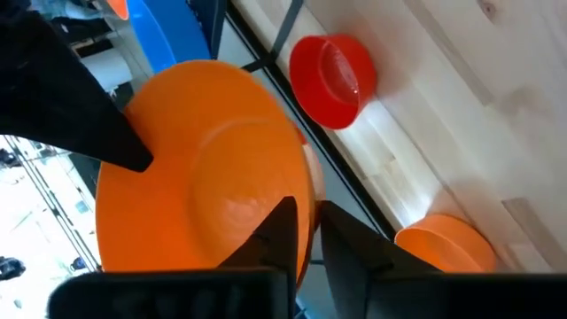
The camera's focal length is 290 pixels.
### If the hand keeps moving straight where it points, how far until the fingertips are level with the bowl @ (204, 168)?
~4.8 cm

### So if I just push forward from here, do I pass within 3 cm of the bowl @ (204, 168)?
No

